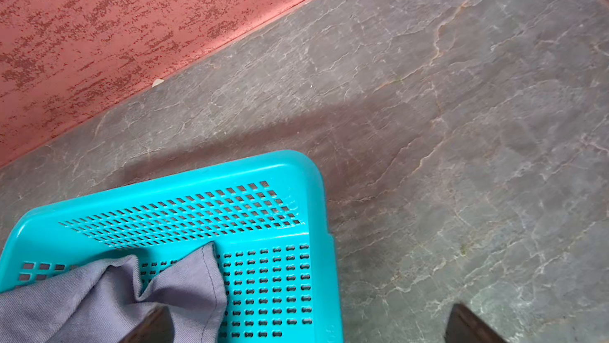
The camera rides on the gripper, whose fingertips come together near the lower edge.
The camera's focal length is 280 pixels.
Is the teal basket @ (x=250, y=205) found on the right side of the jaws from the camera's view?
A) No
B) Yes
A)

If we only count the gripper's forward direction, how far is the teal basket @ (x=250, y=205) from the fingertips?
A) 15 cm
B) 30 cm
A)

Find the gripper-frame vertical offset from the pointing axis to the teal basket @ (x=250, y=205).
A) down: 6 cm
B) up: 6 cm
A)

